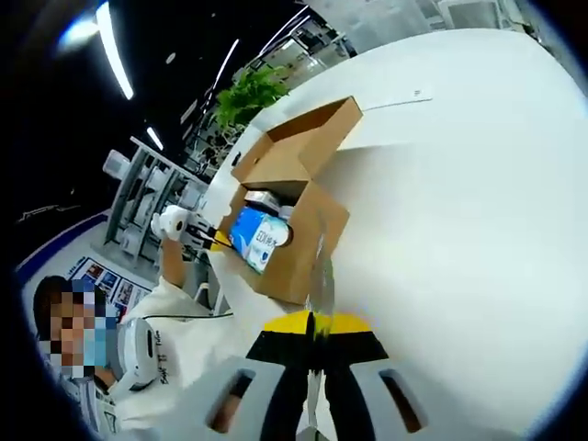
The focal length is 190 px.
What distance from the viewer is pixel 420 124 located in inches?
9.97

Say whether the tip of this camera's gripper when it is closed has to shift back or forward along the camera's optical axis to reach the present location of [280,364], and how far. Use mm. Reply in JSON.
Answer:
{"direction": "back", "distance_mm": 70}

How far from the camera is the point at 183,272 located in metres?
0.538

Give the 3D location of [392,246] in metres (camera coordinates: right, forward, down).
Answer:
(0.097, 0.211, 0.025)

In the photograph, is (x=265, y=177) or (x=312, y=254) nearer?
(x=312, y=254)

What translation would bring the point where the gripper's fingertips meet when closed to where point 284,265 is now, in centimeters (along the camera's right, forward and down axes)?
(-4.1, 9.4, -0.9)

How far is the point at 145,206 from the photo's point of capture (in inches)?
93.34

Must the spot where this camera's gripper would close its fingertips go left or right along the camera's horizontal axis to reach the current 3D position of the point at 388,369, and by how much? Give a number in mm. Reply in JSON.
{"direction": "right", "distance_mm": 17}

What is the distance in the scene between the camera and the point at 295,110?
79.5 cm

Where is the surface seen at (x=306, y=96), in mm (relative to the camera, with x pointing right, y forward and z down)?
(-17, 824, -654)

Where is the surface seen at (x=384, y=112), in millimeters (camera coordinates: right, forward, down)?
(155, 331, -234)

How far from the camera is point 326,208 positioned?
24.0 cm

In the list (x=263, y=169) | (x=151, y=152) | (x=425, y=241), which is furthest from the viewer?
(x=151, y=152)

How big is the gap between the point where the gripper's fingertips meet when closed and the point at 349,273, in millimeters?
117

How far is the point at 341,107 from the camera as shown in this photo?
0.724 feet

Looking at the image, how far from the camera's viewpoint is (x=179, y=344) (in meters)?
0.308

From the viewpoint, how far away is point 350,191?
0.304m

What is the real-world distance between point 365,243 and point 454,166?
158mm

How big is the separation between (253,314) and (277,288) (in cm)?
16.4

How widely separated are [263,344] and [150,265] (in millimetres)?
3088

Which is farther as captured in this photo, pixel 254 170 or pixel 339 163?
pixel 254 170

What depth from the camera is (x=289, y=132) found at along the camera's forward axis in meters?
0.392

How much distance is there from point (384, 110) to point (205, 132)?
19.583 ft

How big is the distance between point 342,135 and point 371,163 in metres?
0.090

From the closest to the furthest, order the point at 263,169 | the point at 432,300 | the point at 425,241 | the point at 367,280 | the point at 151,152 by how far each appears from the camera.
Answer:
the point at 432,300
the point at 425,241
the point at 367,280
the point at 263,169
the point at 151,152

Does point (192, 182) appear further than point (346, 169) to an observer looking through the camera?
Yes

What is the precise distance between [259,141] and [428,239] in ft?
1.432
